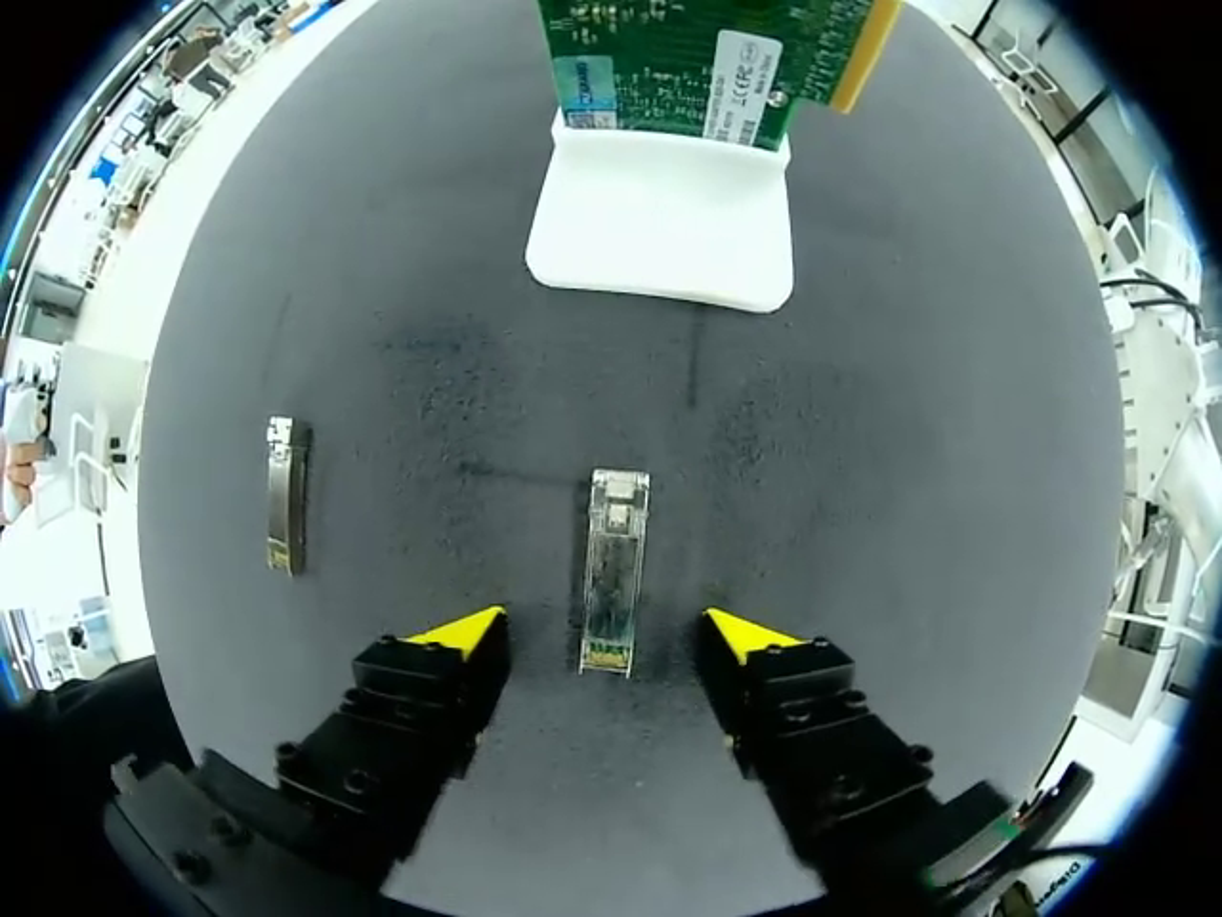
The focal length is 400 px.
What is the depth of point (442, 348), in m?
0.11
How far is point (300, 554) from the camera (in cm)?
11.3
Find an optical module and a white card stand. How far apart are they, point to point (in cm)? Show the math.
Optical module: at (611, 562), depth ≈ 10.4 cm
White card stand: at (657, 251), depth ≈ 10.6 cm
Offset across the image ≈ 8.9 cm
Depth offset = 10.6 - 10.4 = 0.2 cm
Distance = √(offset across the image² + depth offset²) = √(8.9² + 0.2²) = 8.9 cm
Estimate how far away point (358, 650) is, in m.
0.11
